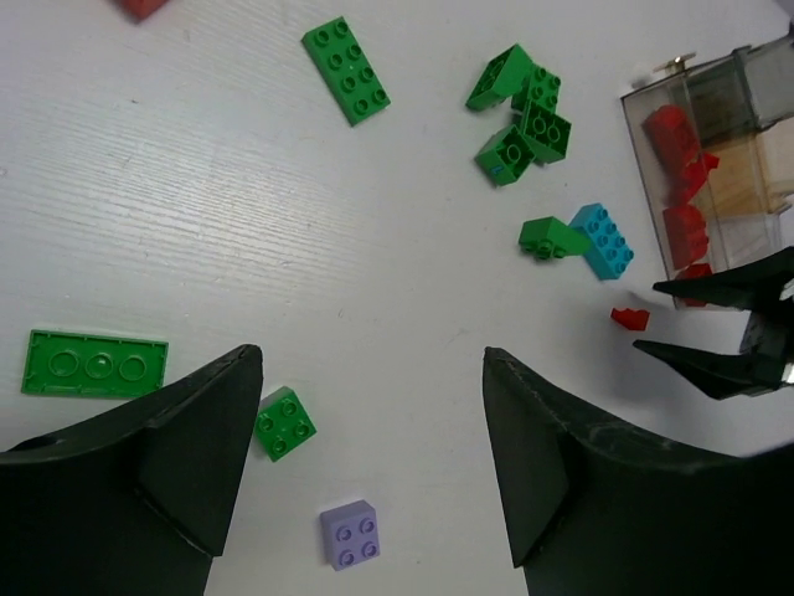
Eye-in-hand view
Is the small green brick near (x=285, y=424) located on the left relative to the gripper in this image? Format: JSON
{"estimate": true}
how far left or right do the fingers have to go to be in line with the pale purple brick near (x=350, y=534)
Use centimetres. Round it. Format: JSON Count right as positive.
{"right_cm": -2}
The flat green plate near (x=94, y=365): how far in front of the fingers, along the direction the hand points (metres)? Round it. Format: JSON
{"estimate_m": 0.05}
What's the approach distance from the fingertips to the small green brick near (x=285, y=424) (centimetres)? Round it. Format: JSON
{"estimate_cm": 5}
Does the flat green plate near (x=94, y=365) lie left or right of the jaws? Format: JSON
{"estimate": "left"}
